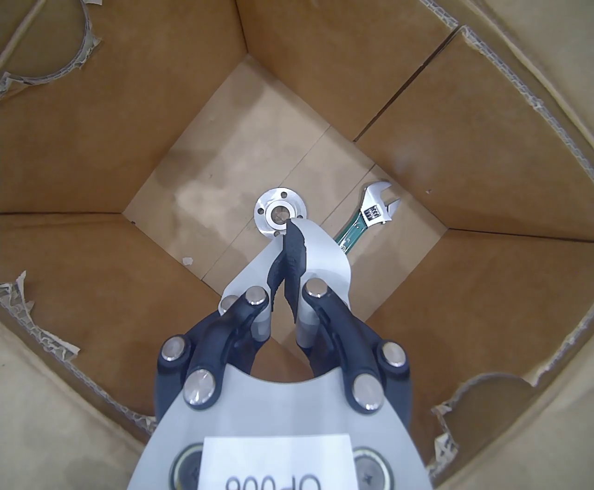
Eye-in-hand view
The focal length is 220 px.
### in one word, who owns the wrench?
unknown

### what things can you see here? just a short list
a cardboard box, a metal flange, an adjustable wrench and a gripper

### Distance from the wrench at (369, 215) to the flange at (270, 217)? I need it in cm.
Roughly 10.4 cm

### Is the flange at (270, 217) less than 20 cm from the camera?
No

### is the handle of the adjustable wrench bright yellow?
no, it's green

